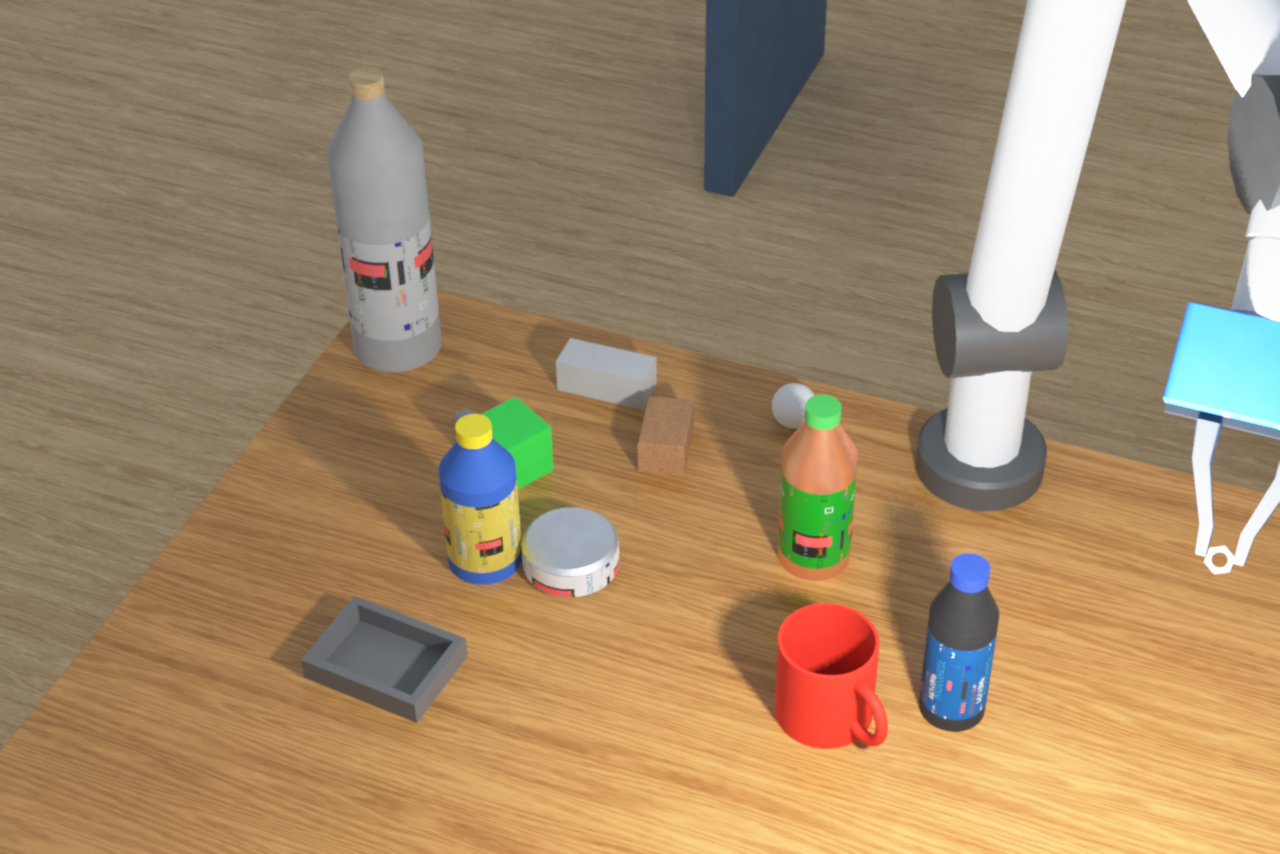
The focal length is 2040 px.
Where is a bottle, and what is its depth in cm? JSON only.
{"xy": [959, 647], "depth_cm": 159.5}
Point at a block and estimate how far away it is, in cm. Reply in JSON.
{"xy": [606, 373], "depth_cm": 194.9}
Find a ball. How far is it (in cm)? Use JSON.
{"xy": [791, 404], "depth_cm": 191.1}
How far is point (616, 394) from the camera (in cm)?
196.2
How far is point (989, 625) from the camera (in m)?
1.589
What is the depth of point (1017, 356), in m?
1.746
